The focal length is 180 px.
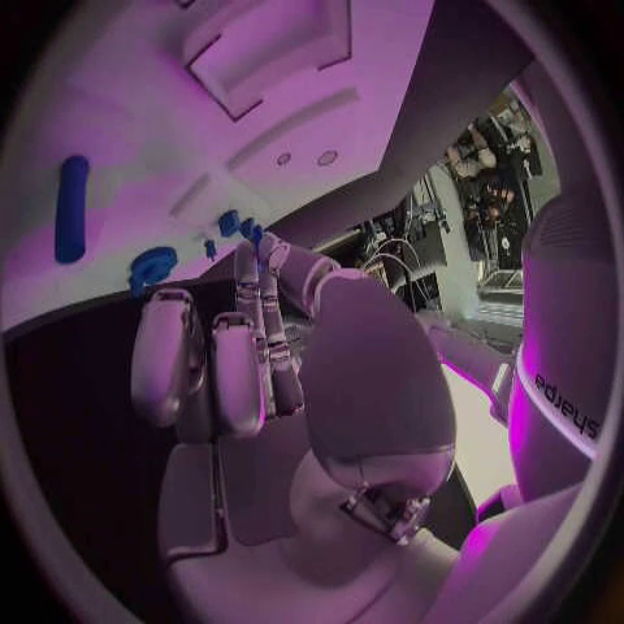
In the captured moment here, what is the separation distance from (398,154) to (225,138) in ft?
0.79

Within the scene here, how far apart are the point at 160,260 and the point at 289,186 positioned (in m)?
0.17

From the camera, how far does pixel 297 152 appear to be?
13.2cm

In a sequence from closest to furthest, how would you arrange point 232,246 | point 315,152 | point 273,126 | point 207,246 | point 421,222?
point 273,126
point 315,152
point 207,246
point 232,246
point 421,222

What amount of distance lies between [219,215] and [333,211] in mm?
264

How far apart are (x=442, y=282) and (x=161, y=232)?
3529 millimetres

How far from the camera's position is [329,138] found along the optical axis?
0.423 ft

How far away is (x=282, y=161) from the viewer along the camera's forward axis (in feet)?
0.45

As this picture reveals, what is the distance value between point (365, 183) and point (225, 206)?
0.25 meters

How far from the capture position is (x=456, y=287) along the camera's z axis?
2.43 metres

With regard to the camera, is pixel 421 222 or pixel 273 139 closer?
pixel 273 139

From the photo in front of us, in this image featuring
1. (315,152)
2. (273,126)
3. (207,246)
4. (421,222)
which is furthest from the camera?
(421,222)

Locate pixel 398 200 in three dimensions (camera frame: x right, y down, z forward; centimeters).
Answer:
(30.2, -29.5, 48.9)

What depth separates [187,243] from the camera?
18.6cm

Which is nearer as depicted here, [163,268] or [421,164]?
[163,268]

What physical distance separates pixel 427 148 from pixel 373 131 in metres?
0.15

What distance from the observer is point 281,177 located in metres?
0.16

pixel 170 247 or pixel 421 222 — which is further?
pixel 421 222

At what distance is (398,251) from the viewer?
0.69 m

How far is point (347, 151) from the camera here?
159mm

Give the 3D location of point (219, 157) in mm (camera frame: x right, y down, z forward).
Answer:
(-66, -91, 101)

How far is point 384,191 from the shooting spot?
0.35m

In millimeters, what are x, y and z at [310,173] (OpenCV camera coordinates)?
(3, -127, 176)
